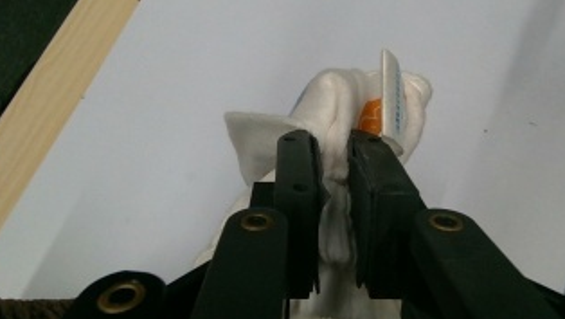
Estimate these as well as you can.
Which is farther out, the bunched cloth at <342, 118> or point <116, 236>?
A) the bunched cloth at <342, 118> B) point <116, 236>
B)
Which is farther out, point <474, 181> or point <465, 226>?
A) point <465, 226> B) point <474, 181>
B)
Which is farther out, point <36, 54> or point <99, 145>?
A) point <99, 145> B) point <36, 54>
B)
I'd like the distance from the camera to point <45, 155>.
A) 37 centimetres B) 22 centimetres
A)
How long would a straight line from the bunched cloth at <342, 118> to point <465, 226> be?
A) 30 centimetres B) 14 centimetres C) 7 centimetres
C)
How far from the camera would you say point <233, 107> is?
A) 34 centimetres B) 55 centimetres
A)
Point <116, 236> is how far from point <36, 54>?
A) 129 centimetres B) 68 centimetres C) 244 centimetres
A)
